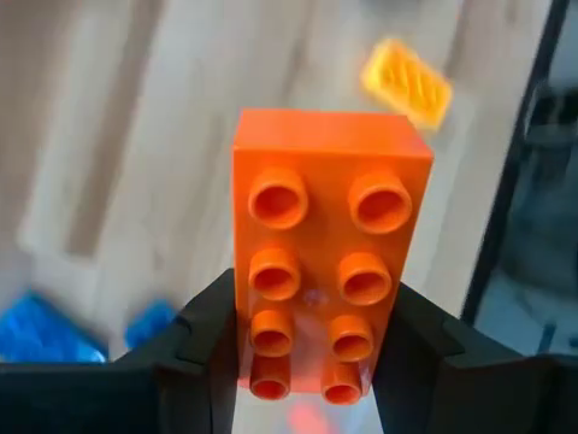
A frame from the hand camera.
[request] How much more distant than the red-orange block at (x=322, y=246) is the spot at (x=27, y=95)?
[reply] The spot at (x=27, y=95) is farther by 14.1 centimetres.
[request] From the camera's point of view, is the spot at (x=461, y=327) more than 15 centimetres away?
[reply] no
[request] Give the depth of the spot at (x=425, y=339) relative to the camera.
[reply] It's 6.8 centimetres away.
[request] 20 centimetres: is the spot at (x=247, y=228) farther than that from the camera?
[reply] no
